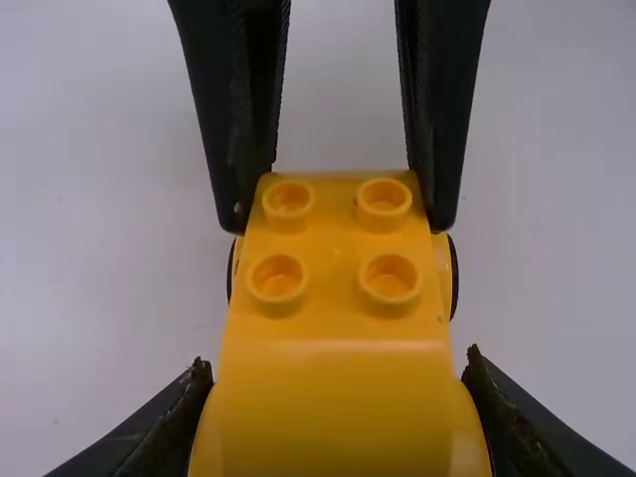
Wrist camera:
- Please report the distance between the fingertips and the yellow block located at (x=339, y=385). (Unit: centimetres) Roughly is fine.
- It's 4 centimetres.
